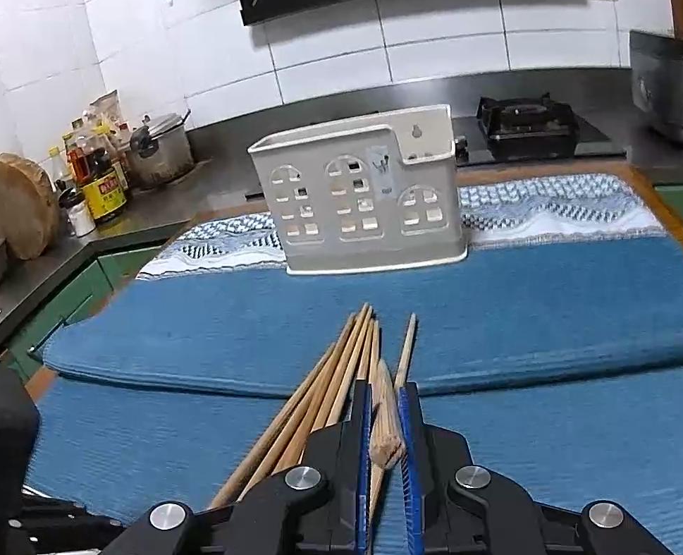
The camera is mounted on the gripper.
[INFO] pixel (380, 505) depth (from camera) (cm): 22.3
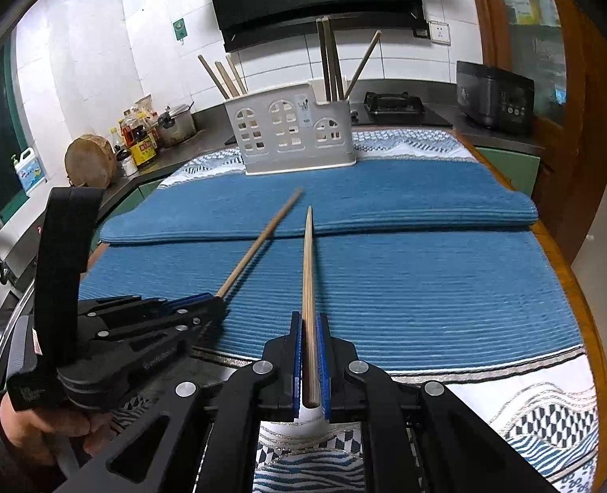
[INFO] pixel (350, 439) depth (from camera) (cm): 11.3
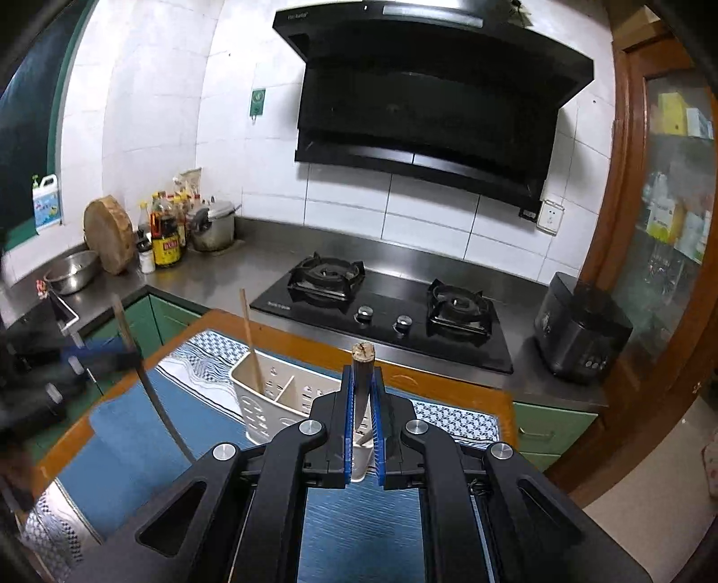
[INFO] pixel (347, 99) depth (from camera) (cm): 74.1
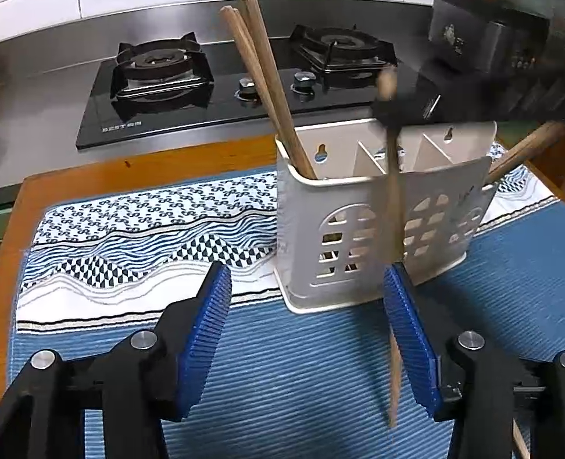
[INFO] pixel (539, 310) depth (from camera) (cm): 28.7
